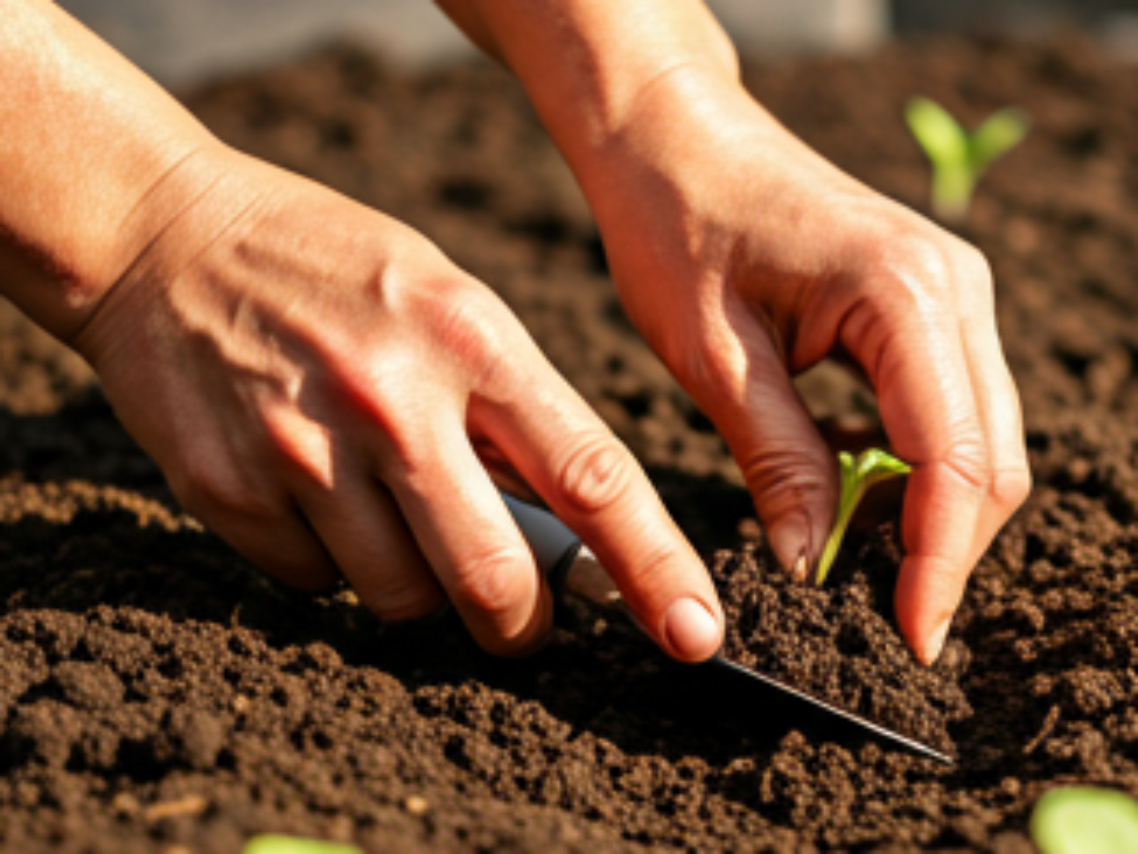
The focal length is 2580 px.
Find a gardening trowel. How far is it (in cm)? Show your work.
Location: (719, 670)
Edges: (505, 505), (950, 761)
Size in pixels = sqrt((950 - 505)**2 + (761 - 505)**2) = 513 px
Actual size ~ 12.1 cm
Distance from the camera = focal length * actual size / size in pixels = 2580 * 12.1 / 513 = 60.9 cm
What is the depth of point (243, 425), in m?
0.587
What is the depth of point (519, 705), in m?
0.613
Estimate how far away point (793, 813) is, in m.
0.583
